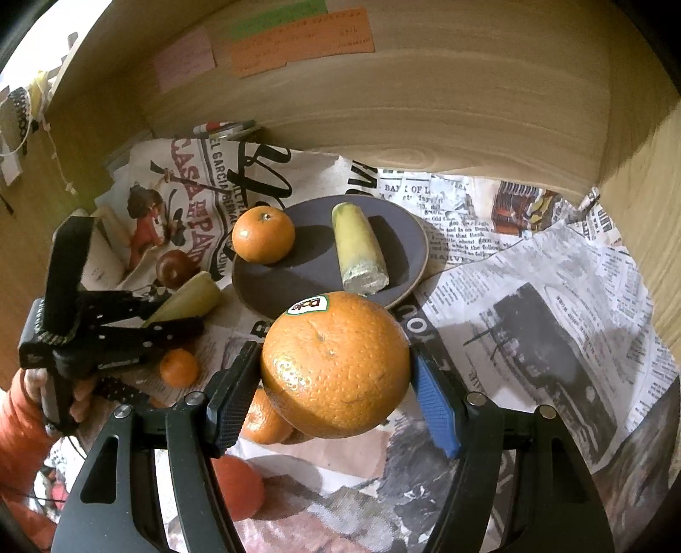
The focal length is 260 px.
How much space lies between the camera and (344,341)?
0.093 metres

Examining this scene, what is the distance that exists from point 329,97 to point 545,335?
360mm

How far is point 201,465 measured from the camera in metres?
0.047

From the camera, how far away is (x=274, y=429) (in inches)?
5.27

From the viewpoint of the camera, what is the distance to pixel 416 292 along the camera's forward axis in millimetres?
219

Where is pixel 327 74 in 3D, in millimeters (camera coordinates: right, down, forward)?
(-8, -262, 257)

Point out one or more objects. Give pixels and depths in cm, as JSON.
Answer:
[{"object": "plate", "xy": [307, 264], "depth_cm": 26.3}]

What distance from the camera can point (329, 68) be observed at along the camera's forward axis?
0.250 metres

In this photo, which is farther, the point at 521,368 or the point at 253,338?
the point at 253,338

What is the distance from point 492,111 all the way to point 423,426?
332 millimetres

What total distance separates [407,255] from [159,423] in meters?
0.227

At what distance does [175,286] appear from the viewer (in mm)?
273

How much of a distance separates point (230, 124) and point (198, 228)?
6.65 inches

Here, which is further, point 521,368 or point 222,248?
point 222,248

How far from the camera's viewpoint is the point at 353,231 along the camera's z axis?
23.2cm

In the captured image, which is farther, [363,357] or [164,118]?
[164,118]

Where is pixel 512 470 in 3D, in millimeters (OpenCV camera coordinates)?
(109, 115, 99)

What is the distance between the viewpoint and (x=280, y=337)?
0.101 metres
